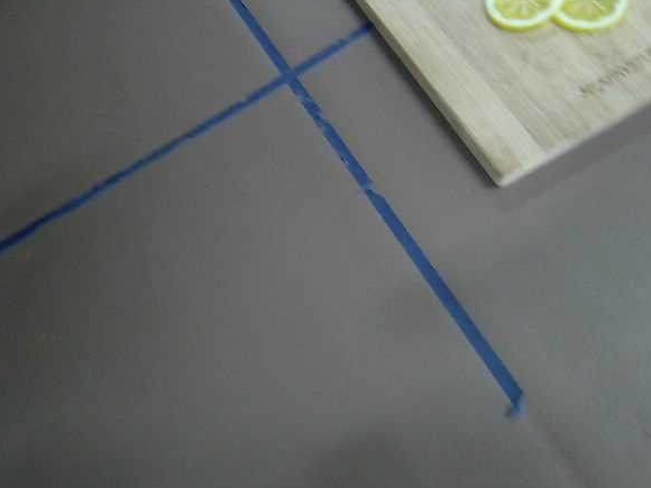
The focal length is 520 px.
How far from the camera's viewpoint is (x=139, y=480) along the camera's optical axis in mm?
355

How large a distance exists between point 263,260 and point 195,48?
0.22 m

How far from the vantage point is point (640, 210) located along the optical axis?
36.4 centimetres

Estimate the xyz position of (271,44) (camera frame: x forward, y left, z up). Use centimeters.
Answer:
(46.2, 4.9, 17.9)

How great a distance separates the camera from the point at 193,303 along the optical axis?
0.39 metres

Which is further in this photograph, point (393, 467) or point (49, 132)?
point (49, 132)

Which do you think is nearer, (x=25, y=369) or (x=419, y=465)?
(x=419, y=465)

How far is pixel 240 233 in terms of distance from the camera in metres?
0.41

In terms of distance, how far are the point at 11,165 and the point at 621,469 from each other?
52.5 cm

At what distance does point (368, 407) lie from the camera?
1.143 feet

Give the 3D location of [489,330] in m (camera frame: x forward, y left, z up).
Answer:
(0.353, -0.111, -0.058)

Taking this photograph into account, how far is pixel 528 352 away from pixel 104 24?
47.9cm

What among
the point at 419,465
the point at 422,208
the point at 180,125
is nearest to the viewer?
the point at 419,465

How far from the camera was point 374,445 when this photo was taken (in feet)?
1.11

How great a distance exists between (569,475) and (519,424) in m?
0.04

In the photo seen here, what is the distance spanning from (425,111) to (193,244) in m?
0.21

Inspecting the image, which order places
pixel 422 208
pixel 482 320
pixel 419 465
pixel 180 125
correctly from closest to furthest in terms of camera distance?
pixel 419 465 < pixel 482 320 < pixel 422 208 < pixel 180 125

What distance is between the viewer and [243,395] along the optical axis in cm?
36.3

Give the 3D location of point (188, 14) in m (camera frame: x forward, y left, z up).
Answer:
(0.490, 0.131, 0.219)

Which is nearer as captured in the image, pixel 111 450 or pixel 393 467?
pixel 393 467

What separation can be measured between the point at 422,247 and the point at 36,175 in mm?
340

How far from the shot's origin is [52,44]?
50.4cm

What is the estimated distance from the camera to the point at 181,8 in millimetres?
494
